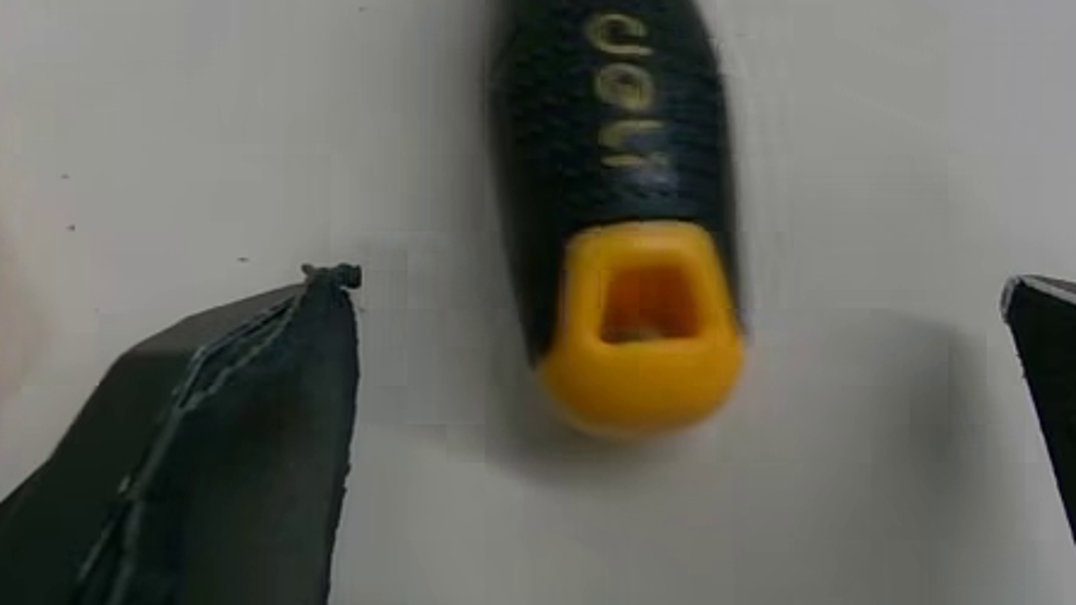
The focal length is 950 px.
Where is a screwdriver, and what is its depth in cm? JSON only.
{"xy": [609, 124], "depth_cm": 9.5}
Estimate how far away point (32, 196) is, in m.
0.10
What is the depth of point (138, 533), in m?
0.06
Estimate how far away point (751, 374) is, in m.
0.10
